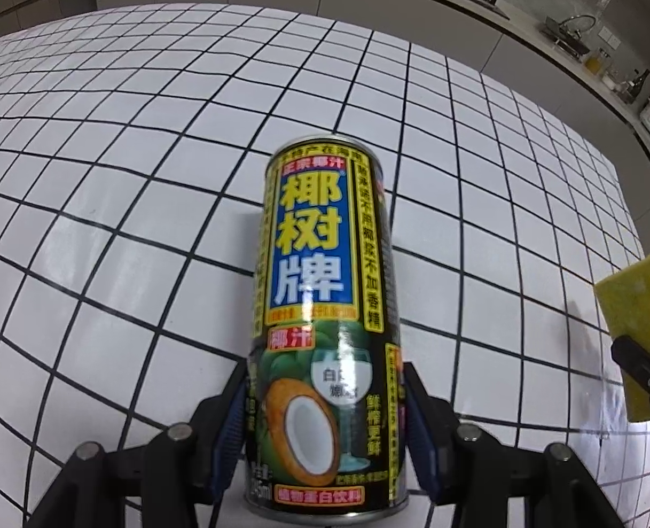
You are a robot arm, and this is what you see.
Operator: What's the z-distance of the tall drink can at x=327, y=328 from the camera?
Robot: 0.091 meters
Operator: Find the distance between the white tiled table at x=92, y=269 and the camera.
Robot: 0.128 meters
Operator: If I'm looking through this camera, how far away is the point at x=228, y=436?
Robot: 0.077 meters
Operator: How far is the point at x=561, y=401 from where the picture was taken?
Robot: 0.144 meters
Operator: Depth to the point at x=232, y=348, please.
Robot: 0.127 meters
